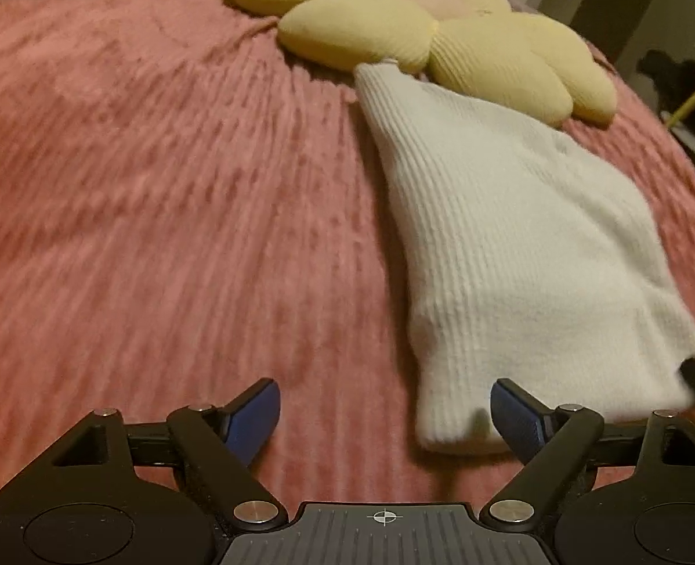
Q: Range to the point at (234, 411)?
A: 109 mm
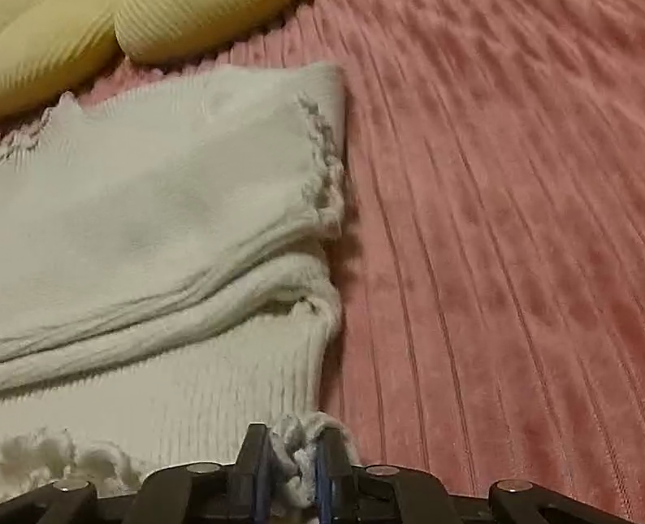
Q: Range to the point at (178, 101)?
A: 330 mm
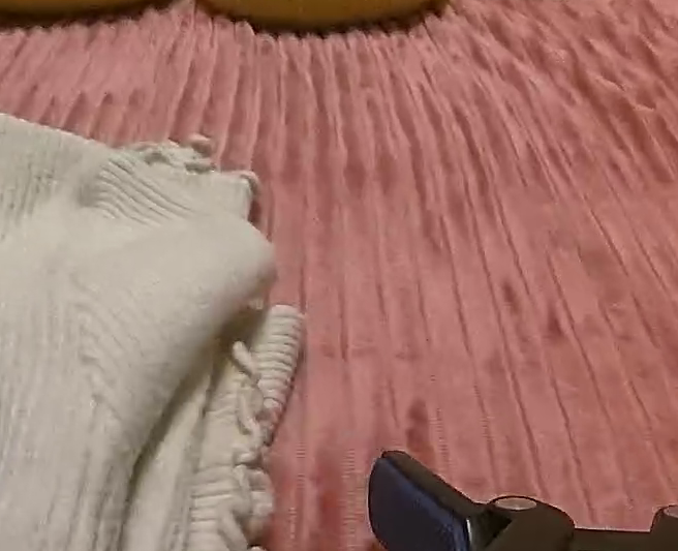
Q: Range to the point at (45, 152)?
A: 245 mm
